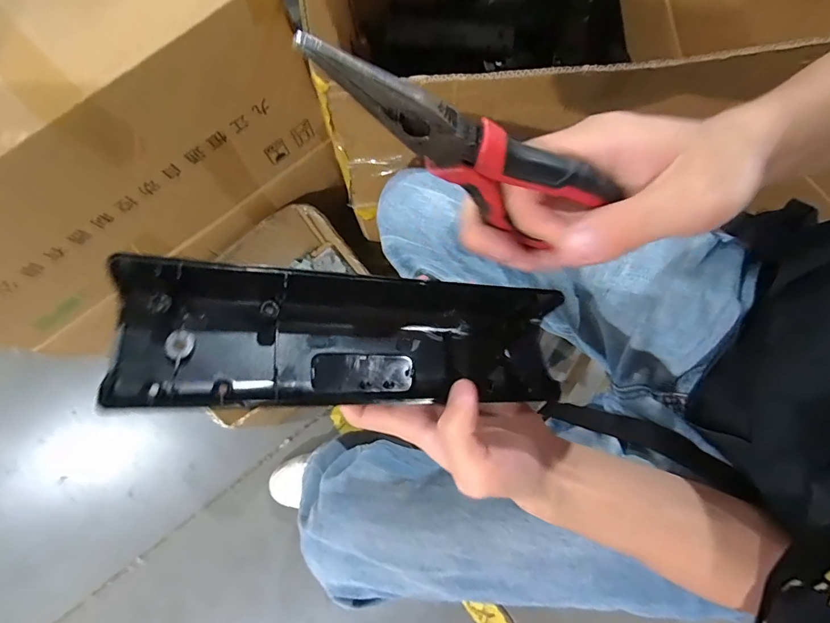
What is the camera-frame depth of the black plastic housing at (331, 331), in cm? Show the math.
Opposite edges: (112, 357), (558, 384)
Real size across the line of sight ≈ 25.1 cm
Size in the image = sqrt((558 - 112)^2 + (384 - 357)^2) = 447 px
Focal length ≈ 450 px
Distance from the camera = focal length * real size / size in the image = 450 * 25.1 / 447 = 25.3 cm
